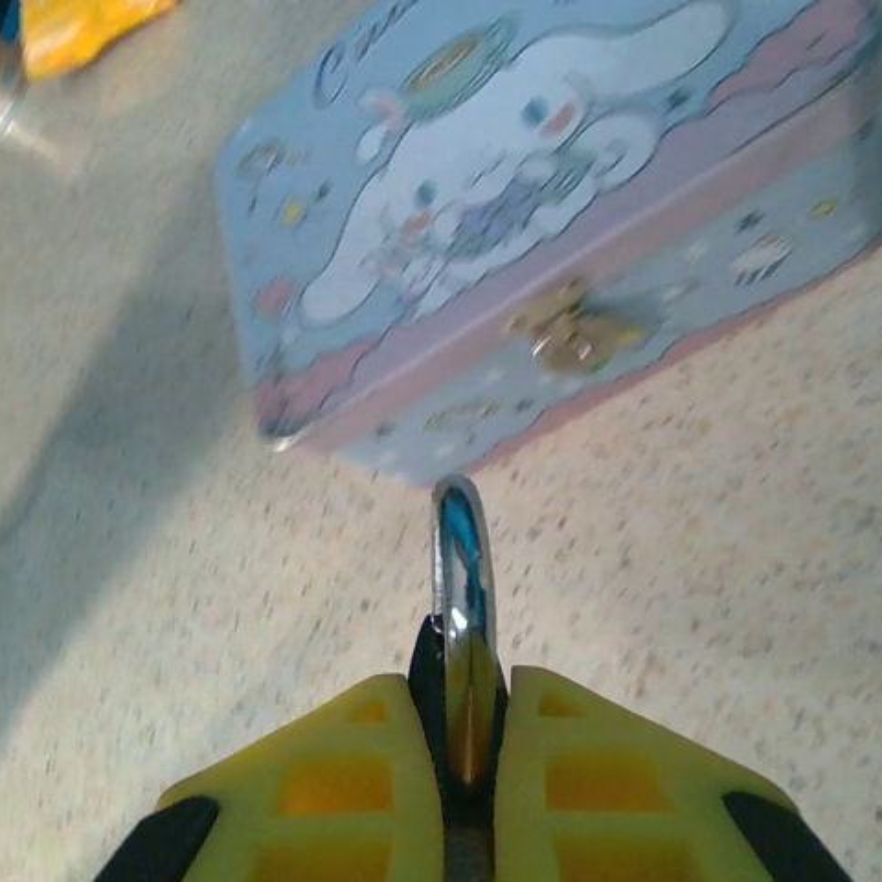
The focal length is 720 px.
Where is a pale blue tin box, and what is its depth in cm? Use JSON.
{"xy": [500, 206], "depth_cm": 17.6}
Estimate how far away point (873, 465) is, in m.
0.184
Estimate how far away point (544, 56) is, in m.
0.180
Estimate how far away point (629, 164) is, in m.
0.159
